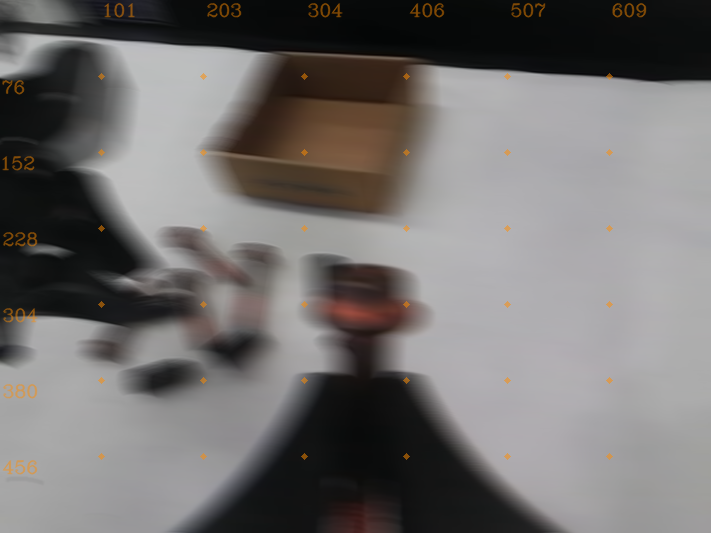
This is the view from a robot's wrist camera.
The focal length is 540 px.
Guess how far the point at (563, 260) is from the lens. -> 41.1 cm
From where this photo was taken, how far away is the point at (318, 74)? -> 54.6 cm
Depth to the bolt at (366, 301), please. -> 9.6 cm
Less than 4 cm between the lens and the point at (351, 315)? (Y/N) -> N
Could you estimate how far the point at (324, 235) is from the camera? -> 45.6 cm
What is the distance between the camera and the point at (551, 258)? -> 41.3 cm
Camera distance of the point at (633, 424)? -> 33.4 cm
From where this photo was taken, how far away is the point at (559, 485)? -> 32.0 cm
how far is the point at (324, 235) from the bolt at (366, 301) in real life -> 36.2 cm
